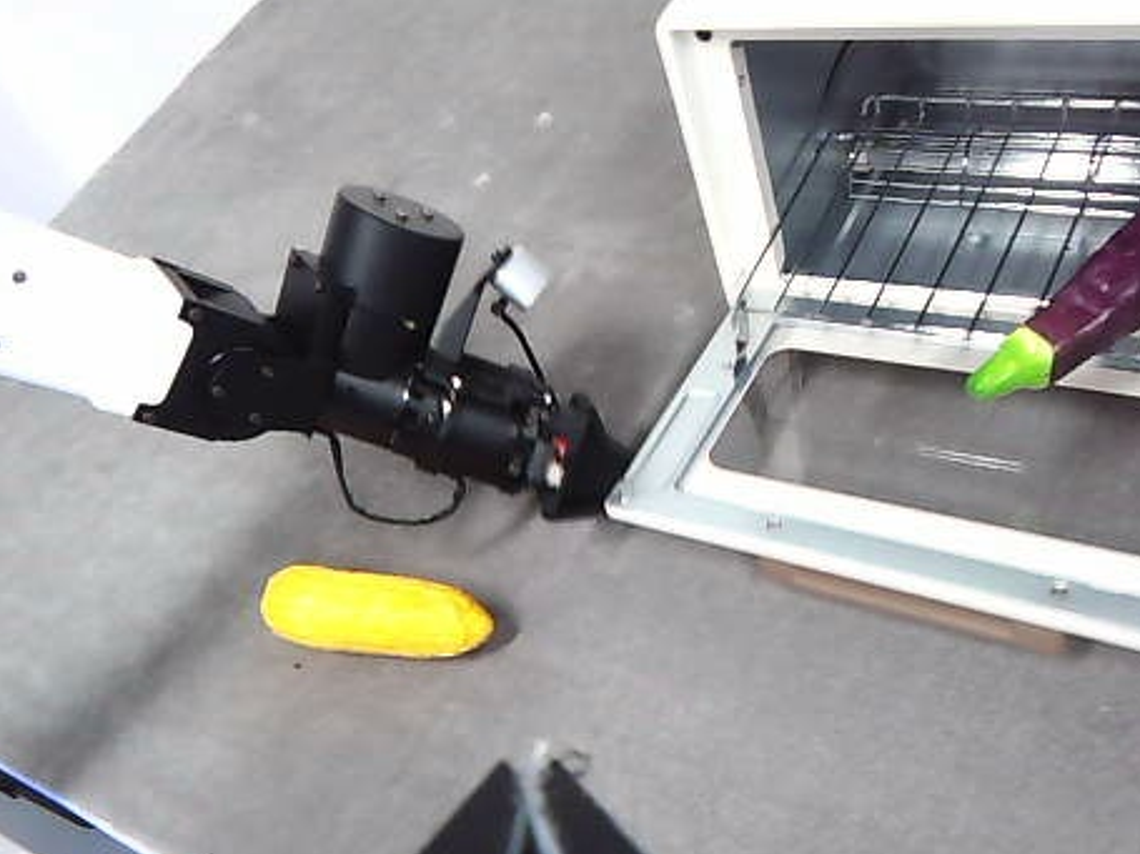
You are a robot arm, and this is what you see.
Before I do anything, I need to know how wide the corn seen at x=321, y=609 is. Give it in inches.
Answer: 1.5 inches
